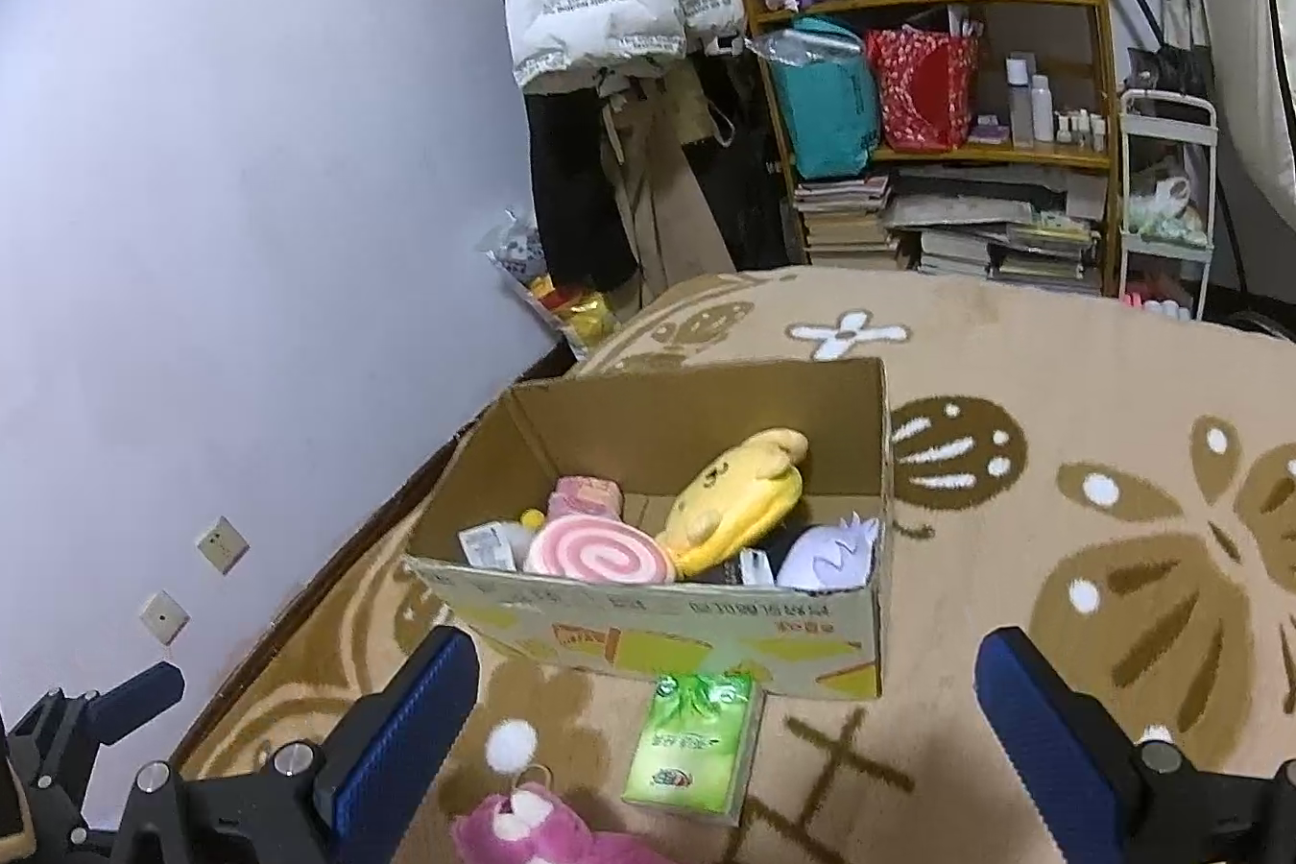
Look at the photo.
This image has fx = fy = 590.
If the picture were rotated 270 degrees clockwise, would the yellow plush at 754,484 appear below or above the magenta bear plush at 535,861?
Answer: above
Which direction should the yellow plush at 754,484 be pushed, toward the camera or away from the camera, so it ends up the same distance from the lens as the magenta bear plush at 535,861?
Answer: toward the camera
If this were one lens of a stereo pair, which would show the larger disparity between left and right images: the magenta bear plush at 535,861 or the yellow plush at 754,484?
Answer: the magenta bear plush
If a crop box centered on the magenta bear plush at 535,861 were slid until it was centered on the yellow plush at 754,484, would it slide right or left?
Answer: right
